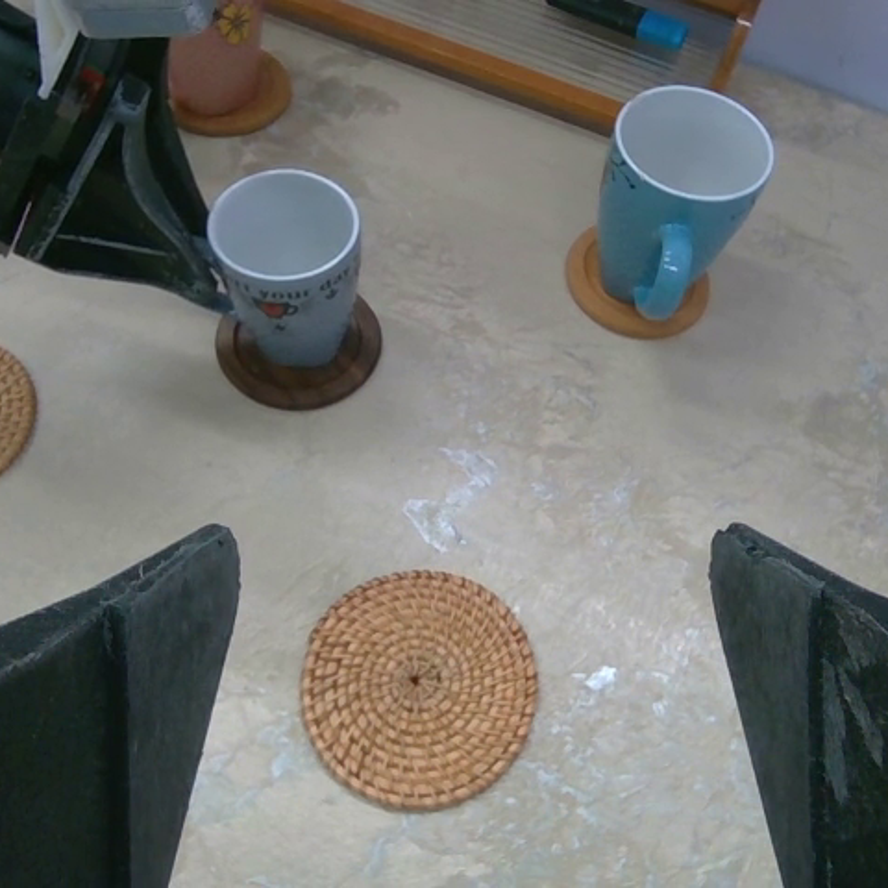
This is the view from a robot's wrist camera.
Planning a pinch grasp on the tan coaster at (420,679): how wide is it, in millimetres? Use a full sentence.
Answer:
The real-world width of the tan coaster at (420,679) is close to 106 millimetres.
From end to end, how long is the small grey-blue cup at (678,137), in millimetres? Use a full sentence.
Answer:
In real life, the small grey-blue cup at (678,137) is about 117 millimetres long.
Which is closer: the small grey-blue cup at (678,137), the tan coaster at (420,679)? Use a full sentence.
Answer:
Of the tan coaster at (420,679) and the small grey-blue cup at (678,137), the one nearer the lens is the tan coaster.
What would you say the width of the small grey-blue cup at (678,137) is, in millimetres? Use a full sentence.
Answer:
Measured across, the small grey-blue cup at (678,137) comes to 73 millimetres.
